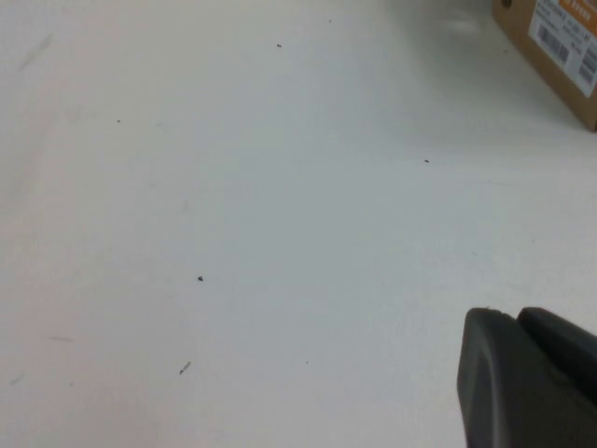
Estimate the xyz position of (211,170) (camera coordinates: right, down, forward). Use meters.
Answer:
(-0.051, -0.041, 0.345)

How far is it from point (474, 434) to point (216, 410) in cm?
14.6

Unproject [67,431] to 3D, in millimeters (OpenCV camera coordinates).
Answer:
(-87, 75, 220)

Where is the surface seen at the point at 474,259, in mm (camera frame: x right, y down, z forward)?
(95, 12, 301)

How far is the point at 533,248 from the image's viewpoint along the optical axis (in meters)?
0.310

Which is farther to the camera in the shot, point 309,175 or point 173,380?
point 309,175

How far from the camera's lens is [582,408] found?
7.5 cm

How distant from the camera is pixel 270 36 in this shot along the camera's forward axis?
485mm

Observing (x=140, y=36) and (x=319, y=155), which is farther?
(x=140, y=36)

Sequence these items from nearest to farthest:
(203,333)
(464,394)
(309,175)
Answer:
(464,394) → (203,333) → (309,175)

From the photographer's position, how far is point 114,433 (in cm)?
22.0

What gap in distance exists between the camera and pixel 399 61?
464mm

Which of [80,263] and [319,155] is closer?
[80,263]

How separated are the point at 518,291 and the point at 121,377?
0.193m

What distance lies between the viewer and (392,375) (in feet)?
0.807

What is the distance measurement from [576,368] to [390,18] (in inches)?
19.55

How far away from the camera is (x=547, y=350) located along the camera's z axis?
3.64 inches

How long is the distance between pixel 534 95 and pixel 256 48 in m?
0.222

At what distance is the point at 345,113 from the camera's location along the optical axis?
40.2cm

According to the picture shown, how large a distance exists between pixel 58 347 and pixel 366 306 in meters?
0.140

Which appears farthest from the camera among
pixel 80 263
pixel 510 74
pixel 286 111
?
pixel 510 74

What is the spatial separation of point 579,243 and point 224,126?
0.229 metres

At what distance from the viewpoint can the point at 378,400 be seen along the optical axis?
0.237 metres
